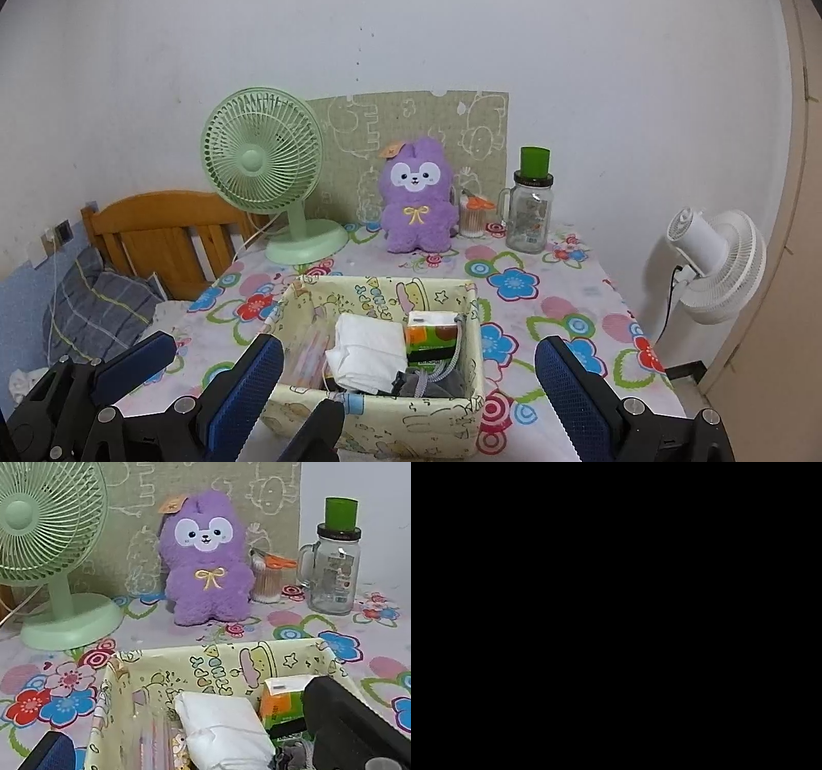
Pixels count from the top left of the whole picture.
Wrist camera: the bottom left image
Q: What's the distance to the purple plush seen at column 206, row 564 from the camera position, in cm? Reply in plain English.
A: From the viewpoint of this photo, the purple plush seen at column 206, row 564 is 55.5 cm away.
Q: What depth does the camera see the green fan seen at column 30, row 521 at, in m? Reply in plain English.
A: The estimated depth of the green fan seen at column 30, row 521 from the camera is 0.385 m.
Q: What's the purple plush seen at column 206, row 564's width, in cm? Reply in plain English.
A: The purple plush seen at column 206, row 564 has a width of 13.6 cm.
